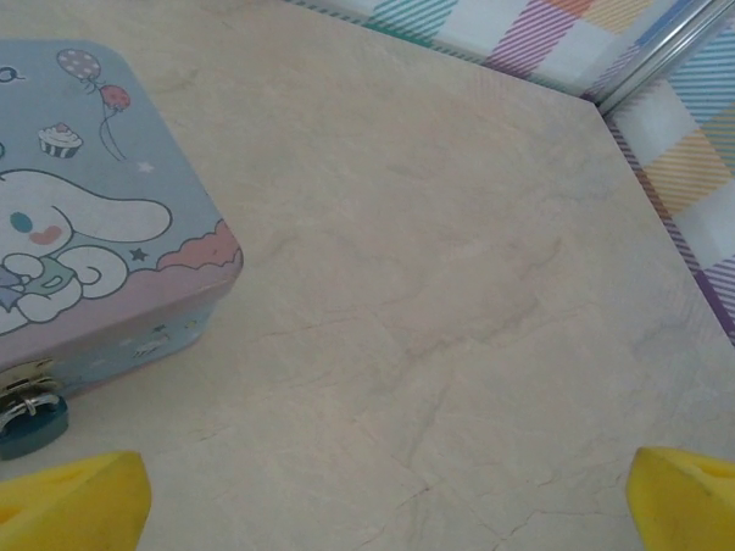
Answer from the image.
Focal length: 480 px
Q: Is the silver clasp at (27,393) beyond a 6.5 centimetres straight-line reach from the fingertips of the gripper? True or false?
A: true
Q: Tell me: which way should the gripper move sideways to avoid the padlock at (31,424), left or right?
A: right
